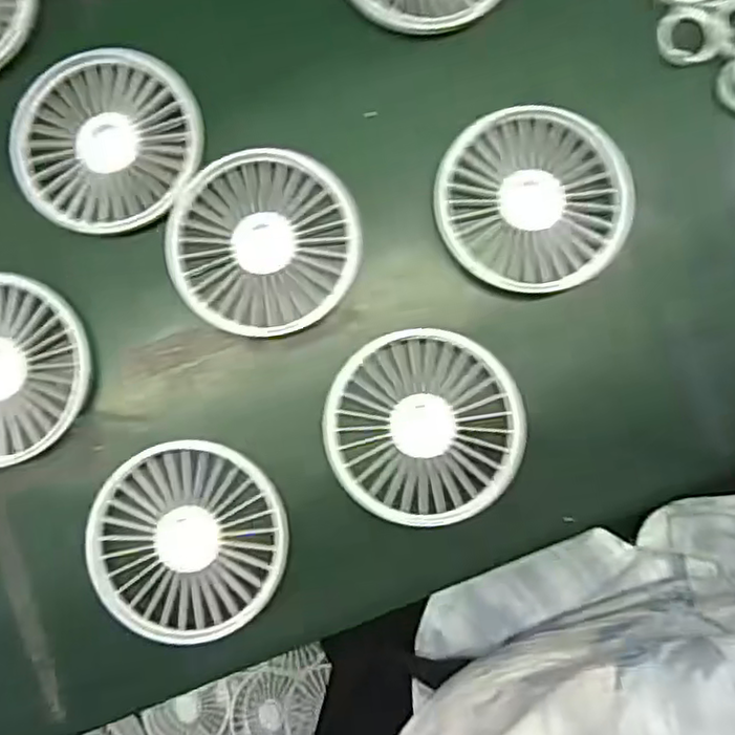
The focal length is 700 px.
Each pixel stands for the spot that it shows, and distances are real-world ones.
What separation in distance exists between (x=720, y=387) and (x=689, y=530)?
0.106 meters

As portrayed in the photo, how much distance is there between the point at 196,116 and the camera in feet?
1.083

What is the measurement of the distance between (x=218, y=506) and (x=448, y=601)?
15.9cm

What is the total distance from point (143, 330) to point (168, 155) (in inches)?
3.42

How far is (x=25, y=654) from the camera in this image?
0.328m

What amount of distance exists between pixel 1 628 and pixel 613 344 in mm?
324

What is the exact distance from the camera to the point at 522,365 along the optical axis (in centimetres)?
34.3

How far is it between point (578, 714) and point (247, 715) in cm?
56.9

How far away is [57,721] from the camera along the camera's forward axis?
1.075 feet

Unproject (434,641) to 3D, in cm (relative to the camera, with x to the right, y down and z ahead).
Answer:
(3.7, 15.5, 40.8)

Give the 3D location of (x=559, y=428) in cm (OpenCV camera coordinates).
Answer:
(9.2, 2.9, 34.4)

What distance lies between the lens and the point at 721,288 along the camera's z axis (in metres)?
0.352

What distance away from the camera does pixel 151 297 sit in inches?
13.14

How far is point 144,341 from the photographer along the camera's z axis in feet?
1.103

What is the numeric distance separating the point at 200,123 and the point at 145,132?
0.028 m

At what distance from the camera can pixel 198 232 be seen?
33.2cm

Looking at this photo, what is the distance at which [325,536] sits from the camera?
0.343 metres

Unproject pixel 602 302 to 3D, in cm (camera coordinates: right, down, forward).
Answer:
(11.3, -3.2, 34.1)
